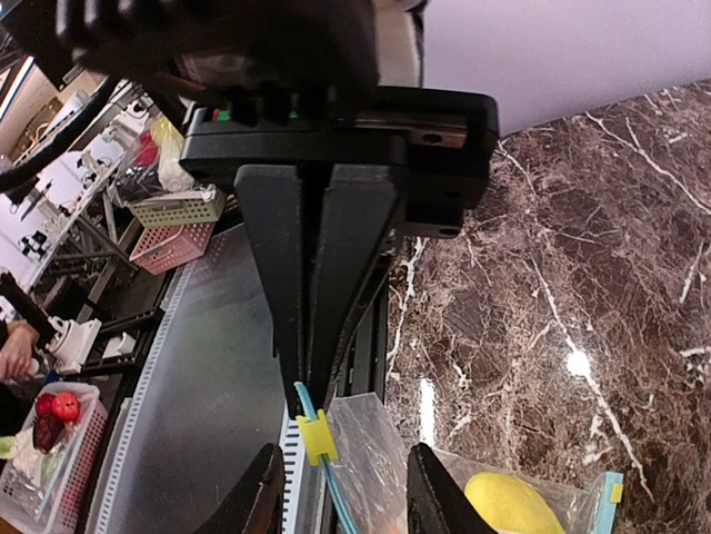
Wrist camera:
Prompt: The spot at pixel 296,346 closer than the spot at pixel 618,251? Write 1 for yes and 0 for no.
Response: 1

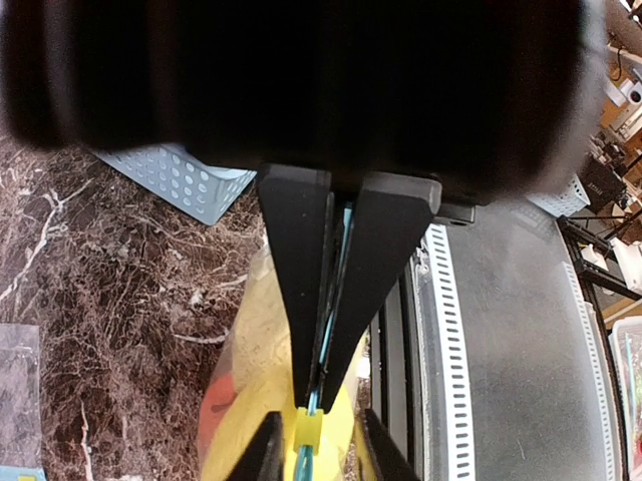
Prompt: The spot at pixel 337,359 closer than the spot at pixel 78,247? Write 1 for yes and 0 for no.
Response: 1

